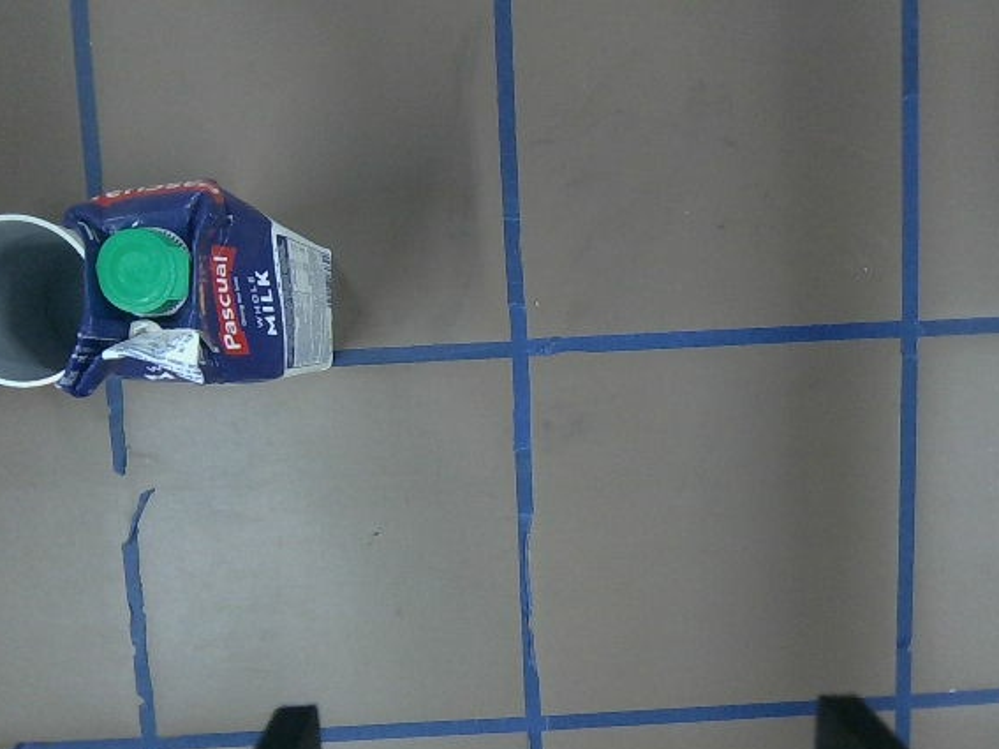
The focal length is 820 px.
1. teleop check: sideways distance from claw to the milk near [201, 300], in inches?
4.8 inches to the left
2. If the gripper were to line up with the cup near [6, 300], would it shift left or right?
left
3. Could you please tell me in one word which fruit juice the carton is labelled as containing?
Milk
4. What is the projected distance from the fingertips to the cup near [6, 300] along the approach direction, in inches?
11.6 inches
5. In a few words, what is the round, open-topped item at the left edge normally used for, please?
Holding drinks
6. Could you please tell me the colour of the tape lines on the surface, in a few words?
Blue
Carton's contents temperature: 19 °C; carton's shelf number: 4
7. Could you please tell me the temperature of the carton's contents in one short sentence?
The carton's contents are at 19 °C.
